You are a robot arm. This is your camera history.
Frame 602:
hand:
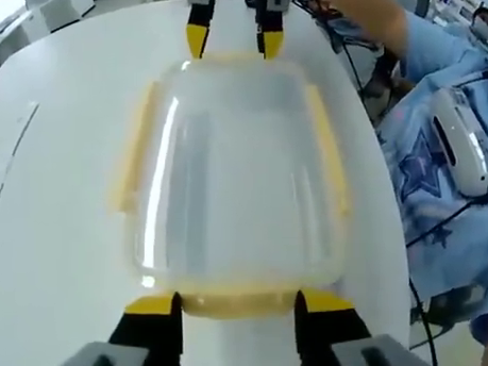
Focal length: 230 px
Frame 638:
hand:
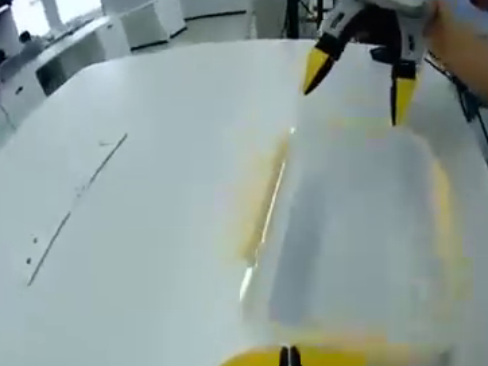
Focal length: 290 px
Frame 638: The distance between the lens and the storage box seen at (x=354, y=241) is 9.9 in.
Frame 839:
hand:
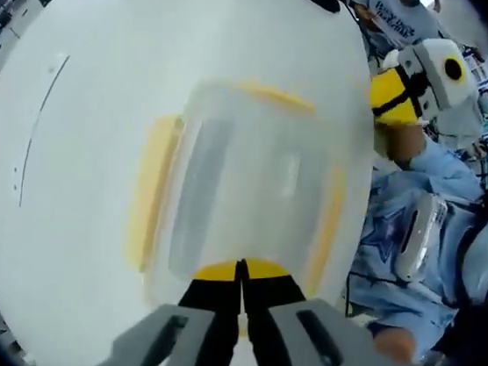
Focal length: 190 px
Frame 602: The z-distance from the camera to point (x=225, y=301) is 4.1 in.
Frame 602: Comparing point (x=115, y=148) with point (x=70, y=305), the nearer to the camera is point (x=70, y=305).
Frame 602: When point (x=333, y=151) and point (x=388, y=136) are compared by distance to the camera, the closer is point (x=333, y=151).
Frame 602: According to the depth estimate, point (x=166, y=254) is 7.3 in from the camera.
